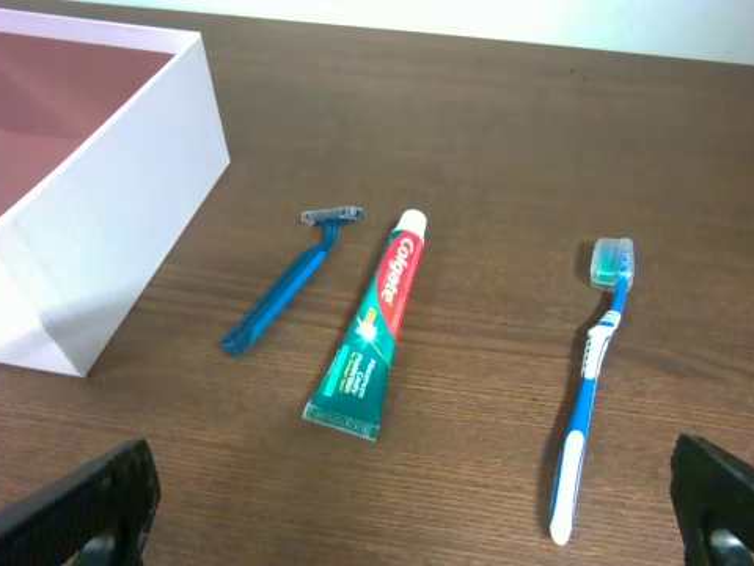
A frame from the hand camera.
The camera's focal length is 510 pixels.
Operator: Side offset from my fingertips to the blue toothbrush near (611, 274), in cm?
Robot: 12.3 cm right.
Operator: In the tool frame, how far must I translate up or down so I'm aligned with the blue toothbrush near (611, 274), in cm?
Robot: 5.0 cm down.
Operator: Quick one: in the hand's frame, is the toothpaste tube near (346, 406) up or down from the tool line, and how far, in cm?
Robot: 8.0 cm down.
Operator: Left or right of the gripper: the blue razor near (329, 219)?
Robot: Left.
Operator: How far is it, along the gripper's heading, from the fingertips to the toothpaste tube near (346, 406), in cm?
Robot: 11.9 cm.
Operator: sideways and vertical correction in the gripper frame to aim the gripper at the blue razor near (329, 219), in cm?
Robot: 5.0 cm left; 3.1 cm down.
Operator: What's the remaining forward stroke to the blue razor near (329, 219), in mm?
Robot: 248 mm.
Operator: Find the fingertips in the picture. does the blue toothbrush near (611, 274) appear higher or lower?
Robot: Higher.
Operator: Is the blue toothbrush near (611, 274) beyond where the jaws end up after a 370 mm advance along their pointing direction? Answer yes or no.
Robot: No.
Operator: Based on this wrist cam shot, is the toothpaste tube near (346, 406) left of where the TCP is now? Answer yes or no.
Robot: Yes.
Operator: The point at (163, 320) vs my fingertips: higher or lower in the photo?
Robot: Higher.
